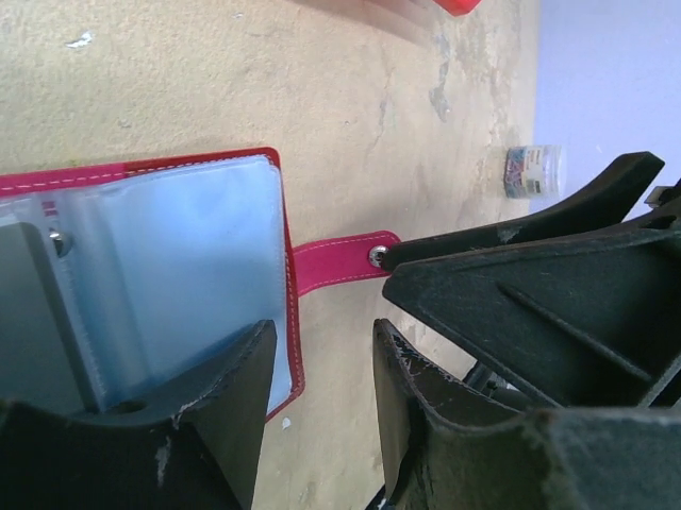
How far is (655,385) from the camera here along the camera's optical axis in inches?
4.47

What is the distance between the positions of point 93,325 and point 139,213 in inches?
1.17

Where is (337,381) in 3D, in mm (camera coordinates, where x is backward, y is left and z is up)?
(-211, 4, -63)

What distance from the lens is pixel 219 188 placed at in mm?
123

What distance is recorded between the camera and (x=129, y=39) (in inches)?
4.28

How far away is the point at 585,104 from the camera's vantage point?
21.74 inches

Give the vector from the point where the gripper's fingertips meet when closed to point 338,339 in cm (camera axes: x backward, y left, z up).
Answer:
(-6.0, -0.5, -1.6)

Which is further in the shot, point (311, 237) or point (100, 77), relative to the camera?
point (311, 237)

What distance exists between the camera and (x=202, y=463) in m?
0.069

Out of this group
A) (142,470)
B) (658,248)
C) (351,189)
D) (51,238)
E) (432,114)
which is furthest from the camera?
(432,114)

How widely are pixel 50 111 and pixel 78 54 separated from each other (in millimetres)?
16

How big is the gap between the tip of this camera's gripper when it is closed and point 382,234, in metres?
0.061

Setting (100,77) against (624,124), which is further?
(624,124)

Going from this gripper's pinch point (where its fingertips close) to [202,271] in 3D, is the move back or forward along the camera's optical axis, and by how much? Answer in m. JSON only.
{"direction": "back", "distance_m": 0.025}

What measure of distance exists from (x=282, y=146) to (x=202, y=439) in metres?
0.119

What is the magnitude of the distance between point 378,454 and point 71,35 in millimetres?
254

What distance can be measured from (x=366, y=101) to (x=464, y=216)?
0.177 metres

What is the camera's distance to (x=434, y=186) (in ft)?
0.960

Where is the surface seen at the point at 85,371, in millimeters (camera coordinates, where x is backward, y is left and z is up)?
(-99, 63, -27)

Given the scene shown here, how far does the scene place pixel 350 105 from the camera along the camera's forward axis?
7.75 inches

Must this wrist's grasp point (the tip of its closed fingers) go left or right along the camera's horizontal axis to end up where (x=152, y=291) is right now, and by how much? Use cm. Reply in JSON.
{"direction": "left", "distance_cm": 4.4}

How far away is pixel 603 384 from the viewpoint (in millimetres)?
126

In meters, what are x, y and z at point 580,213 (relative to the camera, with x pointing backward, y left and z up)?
(-0.173, -0.099, 0.019)

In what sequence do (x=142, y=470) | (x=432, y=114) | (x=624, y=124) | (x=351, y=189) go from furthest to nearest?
(x=624, y=124) > (x=432, y=114) > (x=351, y=189) > (x=142, y=470)

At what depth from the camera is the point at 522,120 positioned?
1.662 feet

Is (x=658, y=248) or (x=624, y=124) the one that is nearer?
(x=658, y=248)

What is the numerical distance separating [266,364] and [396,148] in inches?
6.22
